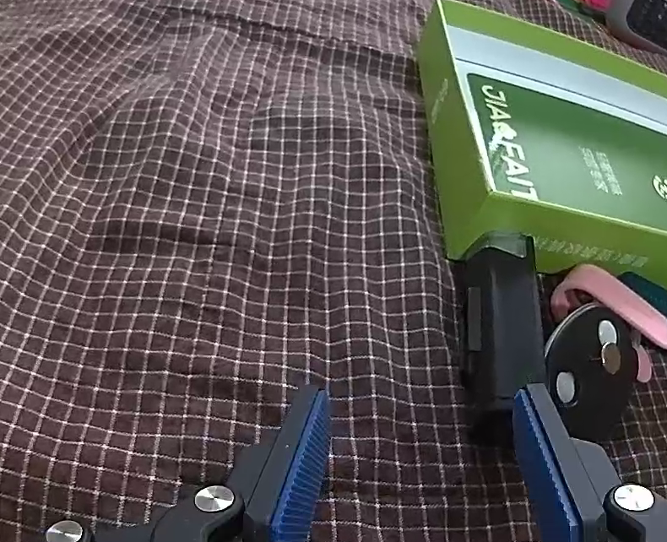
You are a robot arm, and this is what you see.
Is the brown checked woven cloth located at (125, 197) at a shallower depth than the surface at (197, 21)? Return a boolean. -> True
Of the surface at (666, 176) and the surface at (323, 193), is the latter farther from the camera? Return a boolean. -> False
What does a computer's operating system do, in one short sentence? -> It manages the computer's hardware and lets other programs run.
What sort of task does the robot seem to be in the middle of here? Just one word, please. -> Grasping
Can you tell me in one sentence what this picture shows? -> A gripper with two open fingers reaches over a dark checked cloth, with an open green box, a black object and a few other small items on the right.
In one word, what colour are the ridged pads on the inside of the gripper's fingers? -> Blue
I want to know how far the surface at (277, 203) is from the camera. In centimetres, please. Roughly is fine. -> 19
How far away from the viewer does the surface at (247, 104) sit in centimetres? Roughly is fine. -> 21
